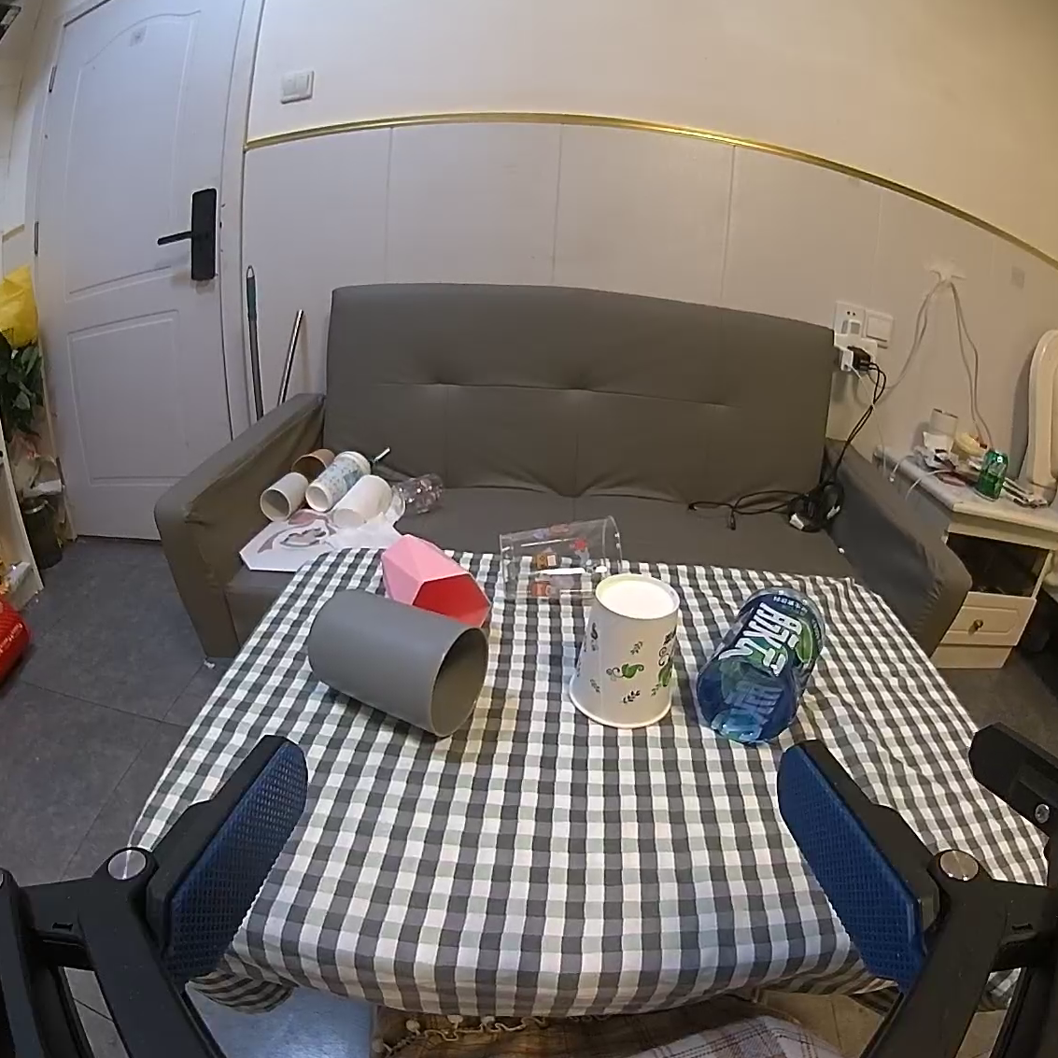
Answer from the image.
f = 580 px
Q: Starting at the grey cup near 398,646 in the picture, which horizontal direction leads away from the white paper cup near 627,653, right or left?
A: left
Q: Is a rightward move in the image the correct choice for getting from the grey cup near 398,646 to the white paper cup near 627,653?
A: yes
